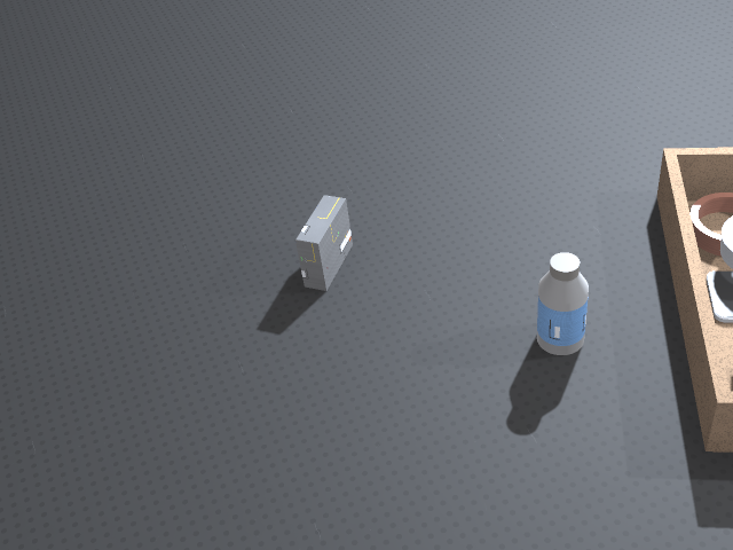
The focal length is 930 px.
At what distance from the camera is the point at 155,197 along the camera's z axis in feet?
4.264

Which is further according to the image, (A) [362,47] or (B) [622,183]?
(A) [362,47]

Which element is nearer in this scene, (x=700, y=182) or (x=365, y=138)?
(x=700, y=182)

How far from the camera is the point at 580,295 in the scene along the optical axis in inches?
37.77

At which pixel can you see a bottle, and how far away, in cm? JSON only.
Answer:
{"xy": [562, 306], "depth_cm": 96.1}

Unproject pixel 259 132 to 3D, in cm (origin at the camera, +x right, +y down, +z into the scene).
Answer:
(-16.1, -21.5, 139.4)

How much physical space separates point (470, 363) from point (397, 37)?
74.4 cm

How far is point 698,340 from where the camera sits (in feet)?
3.079

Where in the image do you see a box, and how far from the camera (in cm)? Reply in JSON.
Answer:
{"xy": [324, 242], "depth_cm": 109.0}

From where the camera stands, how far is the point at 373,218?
121.8 centimetres

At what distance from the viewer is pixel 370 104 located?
141.9 centimetres

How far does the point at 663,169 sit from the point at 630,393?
0.322 metres

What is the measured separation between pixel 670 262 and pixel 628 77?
0.423 m

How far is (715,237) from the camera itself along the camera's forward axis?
1085mm

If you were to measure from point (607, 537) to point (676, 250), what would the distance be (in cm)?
36.6

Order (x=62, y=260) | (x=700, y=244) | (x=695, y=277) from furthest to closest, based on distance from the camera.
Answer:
(x=62, y=260) > (x=700, y=244) > (x=695, y=277)

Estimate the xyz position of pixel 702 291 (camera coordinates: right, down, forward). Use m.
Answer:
(0.348, 0.017, 0.958)

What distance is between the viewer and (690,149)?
1135 mm

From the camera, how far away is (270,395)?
101.1 cm
